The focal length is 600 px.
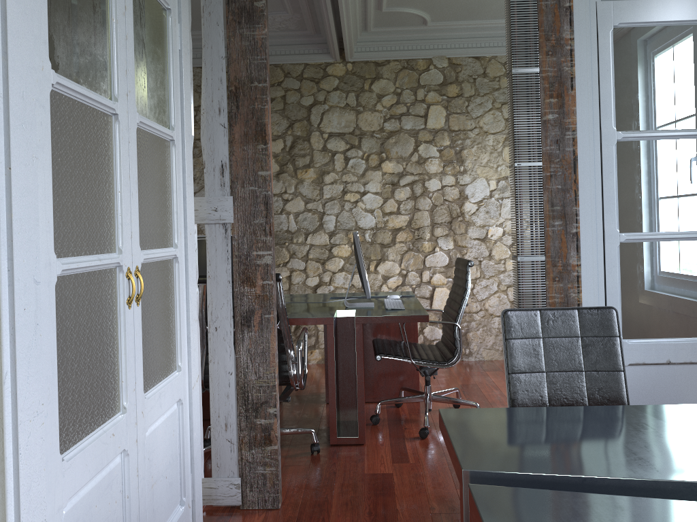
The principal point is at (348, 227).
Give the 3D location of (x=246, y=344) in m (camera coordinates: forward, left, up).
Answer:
(2.68, 0.45, -0.52)

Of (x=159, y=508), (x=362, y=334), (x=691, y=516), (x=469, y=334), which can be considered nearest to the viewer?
(x=691, y=516)

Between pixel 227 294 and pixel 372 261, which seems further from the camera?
pixel 372 261

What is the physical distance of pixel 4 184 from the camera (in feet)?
3.83

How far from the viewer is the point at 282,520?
2563 millimetres

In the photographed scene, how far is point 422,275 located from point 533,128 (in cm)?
311

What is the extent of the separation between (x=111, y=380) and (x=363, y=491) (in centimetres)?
161

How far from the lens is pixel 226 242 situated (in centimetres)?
268

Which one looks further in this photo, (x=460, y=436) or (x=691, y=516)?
(x=460, y=436)

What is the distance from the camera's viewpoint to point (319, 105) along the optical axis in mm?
5548

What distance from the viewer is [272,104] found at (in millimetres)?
5561

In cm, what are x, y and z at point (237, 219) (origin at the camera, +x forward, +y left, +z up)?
(268, 49, 3)

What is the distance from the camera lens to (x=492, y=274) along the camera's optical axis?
5.50 metres

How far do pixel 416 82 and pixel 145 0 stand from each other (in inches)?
150

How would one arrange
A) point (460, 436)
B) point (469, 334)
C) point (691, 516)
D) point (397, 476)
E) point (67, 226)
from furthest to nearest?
point (469, 334) → point (397, 476) → point (460, 436) → point (67, 226) → point (691, 516)

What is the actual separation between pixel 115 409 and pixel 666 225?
88.1 inches

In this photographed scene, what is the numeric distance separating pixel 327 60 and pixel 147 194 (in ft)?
12.7

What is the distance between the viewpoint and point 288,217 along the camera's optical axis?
5561mm

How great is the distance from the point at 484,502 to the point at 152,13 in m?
1.81

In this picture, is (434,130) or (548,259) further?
(434,130)

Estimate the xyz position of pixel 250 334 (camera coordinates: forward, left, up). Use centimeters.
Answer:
(267, 43, -47)

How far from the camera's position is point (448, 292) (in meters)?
5.51

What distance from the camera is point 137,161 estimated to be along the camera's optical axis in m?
1.89
